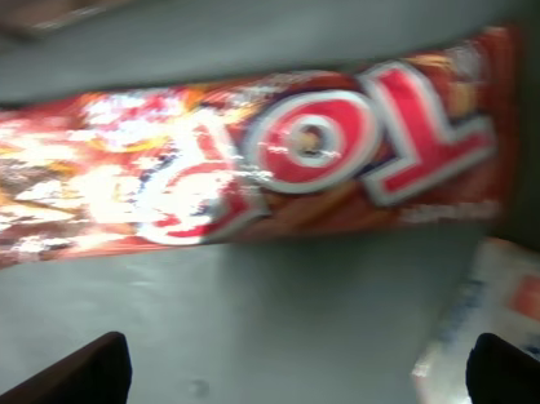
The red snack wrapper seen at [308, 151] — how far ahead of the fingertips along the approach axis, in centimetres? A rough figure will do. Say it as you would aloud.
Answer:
three centimetres
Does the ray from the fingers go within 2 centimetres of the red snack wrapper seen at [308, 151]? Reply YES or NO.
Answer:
NO
